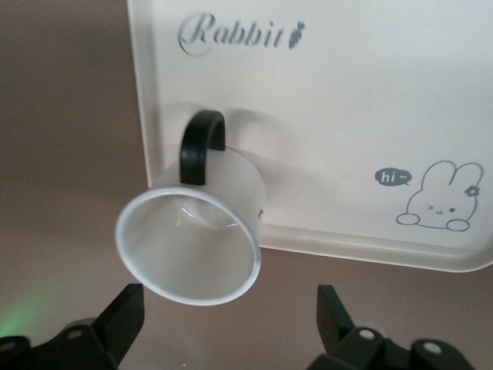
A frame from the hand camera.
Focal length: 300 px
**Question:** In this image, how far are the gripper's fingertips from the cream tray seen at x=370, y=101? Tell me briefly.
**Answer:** The cream tray seen at x=370, y=101 is located 16.3 cm from the end effector's fingertips.

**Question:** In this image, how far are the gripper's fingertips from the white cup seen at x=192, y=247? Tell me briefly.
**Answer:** The white cup seen at x=192, y=247 is located 8.7 cm from the end effector's fingertips.

